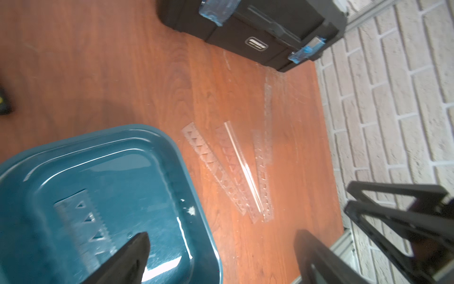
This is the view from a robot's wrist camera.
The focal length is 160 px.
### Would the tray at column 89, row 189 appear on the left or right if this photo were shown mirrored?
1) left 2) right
2)

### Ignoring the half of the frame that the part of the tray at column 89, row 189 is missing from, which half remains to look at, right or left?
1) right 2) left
2)

